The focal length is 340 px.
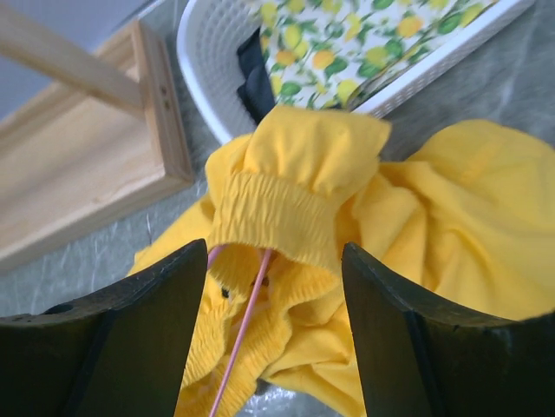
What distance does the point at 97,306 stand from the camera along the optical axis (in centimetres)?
7.8

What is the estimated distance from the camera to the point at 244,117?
0.386 metres

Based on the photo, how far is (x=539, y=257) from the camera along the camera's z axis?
254mm

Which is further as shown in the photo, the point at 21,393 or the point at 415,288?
the point at 415,288

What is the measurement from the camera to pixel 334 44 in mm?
338

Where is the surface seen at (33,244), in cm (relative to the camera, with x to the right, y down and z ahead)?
(-37.1, 5.6, 49.8)

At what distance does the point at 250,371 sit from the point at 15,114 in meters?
0.569

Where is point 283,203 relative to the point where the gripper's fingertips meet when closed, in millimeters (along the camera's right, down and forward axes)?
(4, -20, 81)

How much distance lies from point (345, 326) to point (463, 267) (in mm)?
114

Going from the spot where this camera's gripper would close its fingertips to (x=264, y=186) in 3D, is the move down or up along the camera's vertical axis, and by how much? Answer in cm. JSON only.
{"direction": "up", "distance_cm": 3.2}

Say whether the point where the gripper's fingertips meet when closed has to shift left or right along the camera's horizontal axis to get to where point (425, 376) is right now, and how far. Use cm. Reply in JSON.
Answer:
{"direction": "right", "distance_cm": 3.1}

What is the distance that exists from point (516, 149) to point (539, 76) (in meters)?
0.086

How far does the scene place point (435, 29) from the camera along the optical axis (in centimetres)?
31.3

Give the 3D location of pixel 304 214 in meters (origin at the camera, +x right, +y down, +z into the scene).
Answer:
(0.014, 0.005, 0.236)

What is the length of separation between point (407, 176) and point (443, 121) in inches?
3.22

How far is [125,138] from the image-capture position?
50.4cm

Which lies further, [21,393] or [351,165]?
[351,165]

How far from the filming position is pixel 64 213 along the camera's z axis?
541 mm

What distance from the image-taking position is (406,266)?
27.7 centimetres

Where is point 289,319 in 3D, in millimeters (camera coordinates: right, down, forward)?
(4, 100, 302)

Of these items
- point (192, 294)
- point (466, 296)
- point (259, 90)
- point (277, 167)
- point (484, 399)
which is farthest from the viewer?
point (259, 90)

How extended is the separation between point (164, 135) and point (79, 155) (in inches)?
8.69

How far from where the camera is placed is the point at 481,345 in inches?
1.80

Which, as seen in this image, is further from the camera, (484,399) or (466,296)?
(466,296)

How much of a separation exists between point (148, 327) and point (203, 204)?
0.890 ft

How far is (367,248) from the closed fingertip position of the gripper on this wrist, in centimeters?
13.6

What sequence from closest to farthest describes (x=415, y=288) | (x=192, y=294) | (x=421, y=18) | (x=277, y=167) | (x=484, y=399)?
(x=484, y=399), (x=415, y=288), (x=192, y=294), (x=277, y=167), (x=421, y=18)
